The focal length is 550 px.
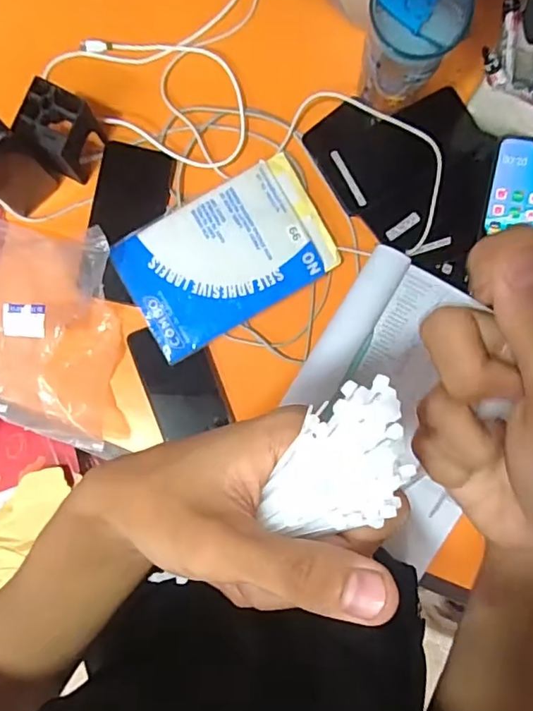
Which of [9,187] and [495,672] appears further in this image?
[9,187]

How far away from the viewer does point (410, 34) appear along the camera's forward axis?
50.2cm

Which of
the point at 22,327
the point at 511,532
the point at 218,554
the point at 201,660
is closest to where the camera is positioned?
the point at 218,554

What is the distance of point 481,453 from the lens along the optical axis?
209 millimetres

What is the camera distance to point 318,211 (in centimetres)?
62.8

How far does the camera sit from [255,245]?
0.611 metres

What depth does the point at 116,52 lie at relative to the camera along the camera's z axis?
0.635 m

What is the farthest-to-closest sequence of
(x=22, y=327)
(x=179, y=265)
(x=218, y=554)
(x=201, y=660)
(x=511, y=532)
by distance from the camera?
(x=179, y=265), (x=22, y=327), (x=201, y=660), (x=511, y=532), (x=218, y=554)

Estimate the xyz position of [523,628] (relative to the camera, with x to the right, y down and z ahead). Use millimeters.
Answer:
(121, 129, 248)

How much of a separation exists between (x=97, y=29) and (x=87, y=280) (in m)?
0.354

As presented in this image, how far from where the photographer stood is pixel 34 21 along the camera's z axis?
0.704 meters

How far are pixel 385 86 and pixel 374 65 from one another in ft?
0.078

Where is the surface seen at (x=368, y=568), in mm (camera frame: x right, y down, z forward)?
(31, 65, 160)

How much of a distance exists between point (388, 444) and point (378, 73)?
0.497 metres

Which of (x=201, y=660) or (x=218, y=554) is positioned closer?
(x=218, y=554)

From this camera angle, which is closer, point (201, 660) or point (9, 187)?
point (201, 660)

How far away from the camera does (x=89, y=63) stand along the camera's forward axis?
631 millimetres

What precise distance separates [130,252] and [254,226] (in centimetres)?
13.6

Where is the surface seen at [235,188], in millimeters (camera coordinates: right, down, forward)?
(-34, -175, 617)

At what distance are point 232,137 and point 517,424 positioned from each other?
0.523 m

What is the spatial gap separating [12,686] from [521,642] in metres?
0.279

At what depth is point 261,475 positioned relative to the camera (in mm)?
193

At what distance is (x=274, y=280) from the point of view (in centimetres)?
61.3
